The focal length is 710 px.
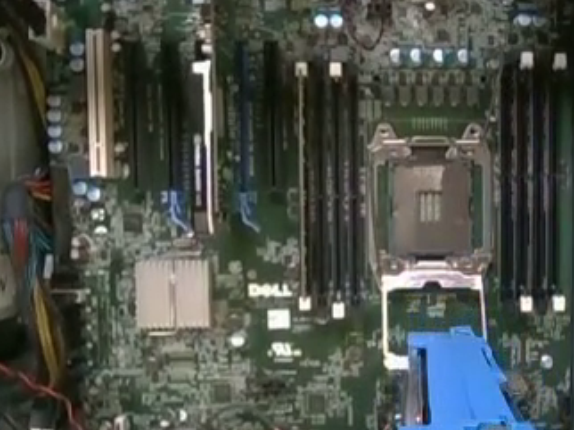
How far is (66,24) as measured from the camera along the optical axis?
459mm

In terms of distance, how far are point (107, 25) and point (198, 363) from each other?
0.700ft

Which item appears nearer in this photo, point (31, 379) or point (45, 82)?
point (31, 379)

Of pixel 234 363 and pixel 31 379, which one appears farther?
pixel 234 363

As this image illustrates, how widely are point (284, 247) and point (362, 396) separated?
107 mm

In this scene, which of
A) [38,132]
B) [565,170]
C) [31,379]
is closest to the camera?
[31,379]

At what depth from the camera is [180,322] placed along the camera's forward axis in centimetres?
44.7

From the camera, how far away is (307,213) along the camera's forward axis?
443 mm

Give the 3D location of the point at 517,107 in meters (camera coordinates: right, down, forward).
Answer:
(0.144, -0.067, 0.431)

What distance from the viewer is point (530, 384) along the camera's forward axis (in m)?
0.434

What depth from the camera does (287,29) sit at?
44.9 centimetres

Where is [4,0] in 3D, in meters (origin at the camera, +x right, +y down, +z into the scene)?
(-0.149, -0.114, 0.416)

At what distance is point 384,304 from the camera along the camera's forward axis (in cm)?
43.2

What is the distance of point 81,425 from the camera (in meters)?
0.443

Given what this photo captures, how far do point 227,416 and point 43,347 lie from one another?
122 millimetres

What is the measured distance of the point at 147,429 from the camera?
17.91 inches

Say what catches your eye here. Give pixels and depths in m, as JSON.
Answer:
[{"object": "motherboard", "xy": [312, 193], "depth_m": 0.443}]

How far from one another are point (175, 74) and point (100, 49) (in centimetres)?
4.4
